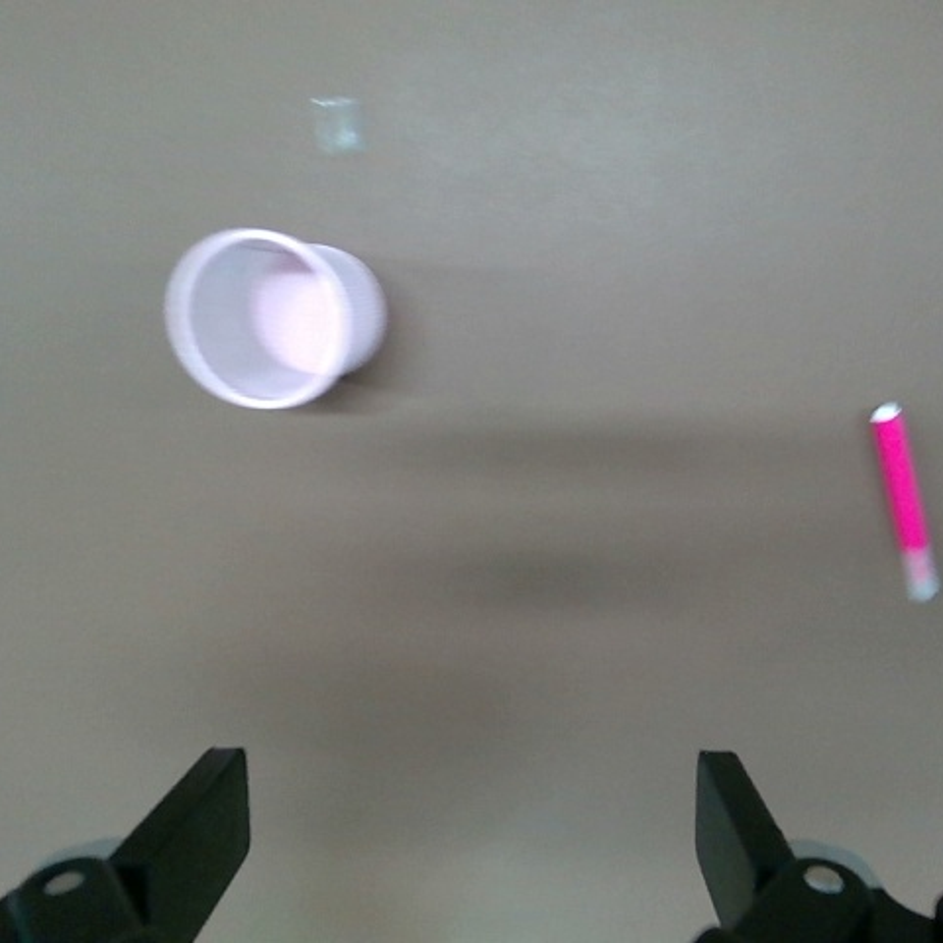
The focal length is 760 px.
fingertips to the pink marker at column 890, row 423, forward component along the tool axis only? 12.3 inches.
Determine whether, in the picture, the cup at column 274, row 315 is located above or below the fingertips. Above.
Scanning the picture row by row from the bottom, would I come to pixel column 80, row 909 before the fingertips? Yes.
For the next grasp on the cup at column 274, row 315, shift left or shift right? Left.
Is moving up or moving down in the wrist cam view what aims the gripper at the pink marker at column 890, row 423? Up.
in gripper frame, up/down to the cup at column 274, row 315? 5.3 inches up.
